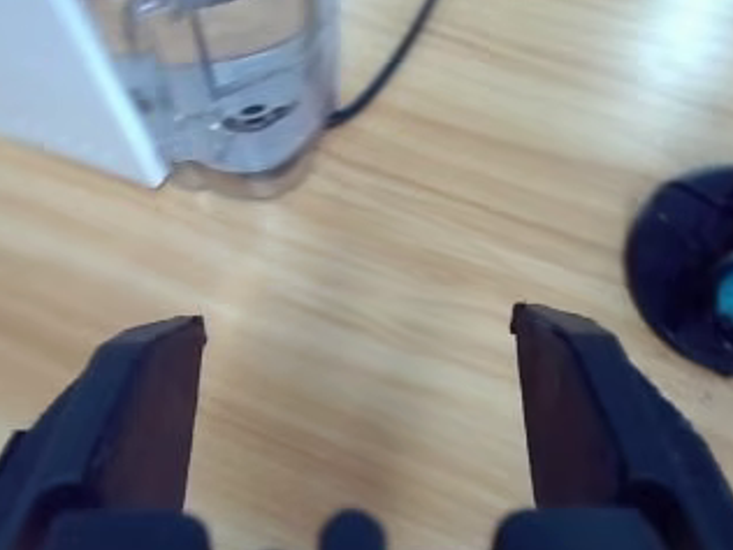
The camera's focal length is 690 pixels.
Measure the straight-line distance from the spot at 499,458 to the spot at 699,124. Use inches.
I get 8.2 in.
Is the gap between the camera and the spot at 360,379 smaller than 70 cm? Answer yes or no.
yes
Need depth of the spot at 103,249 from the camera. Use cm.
34.3 cm or so.
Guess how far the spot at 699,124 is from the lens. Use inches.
It's 14.6 in away.
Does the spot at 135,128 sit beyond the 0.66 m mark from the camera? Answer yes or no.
no
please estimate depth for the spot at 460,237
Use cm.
About 34.5 cm from the camera.
